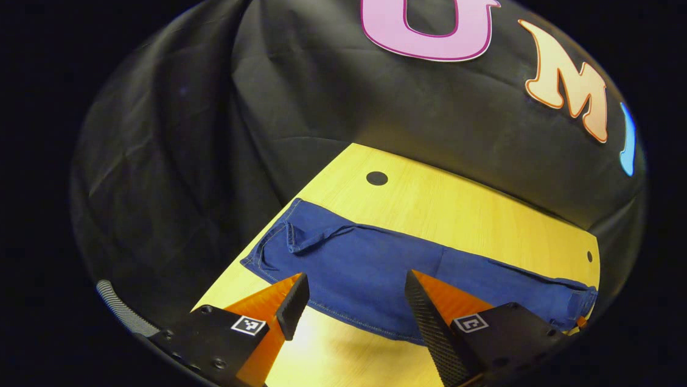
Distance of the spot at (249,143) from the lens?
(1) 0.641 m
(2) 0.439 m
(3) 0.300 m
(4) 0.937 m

1

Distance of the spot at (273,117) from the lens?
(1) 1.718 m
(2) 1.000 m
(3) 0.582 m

3

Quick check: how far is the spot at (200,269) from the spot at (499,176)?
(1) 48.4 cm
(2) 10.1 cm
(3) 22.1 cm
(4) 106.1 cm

4

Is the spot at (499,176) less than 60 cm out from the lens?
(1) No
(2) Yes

2

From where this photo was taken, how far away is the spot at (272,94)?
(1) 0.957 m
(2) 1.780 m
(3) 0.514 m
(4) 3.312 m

3

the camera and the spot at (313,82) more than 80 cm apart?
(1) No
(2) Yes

1

